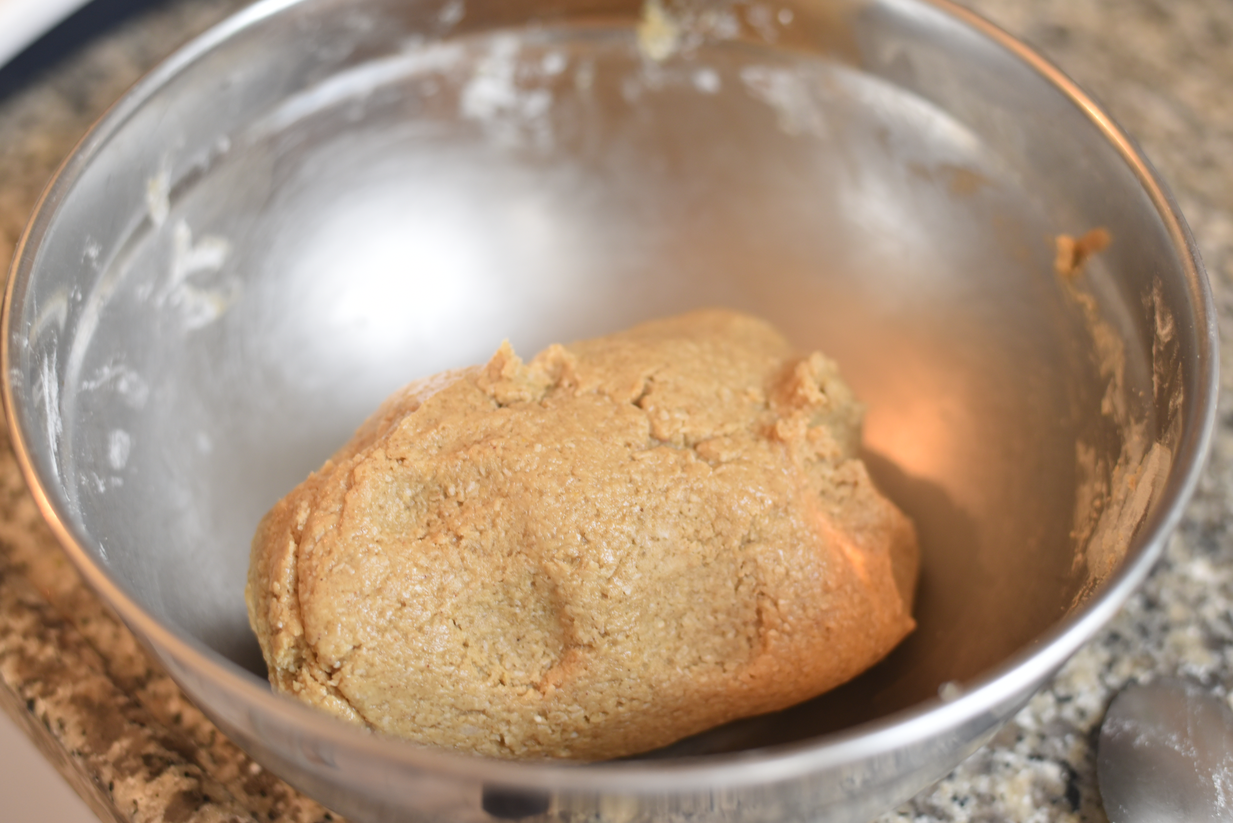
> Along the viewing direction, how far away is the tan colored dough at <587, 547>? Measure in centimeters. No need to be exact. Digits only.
28
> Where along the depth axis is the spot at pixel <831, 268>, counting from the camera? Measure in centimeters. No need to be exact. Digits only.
38
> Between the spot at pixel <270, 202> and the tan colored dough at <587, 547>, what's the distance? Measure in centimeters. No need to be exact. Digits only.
14
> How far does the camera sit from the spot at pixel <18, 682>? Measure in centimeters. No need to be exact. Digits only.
31
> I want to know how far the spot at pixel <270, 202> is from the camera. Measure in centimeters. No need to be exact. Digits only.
36
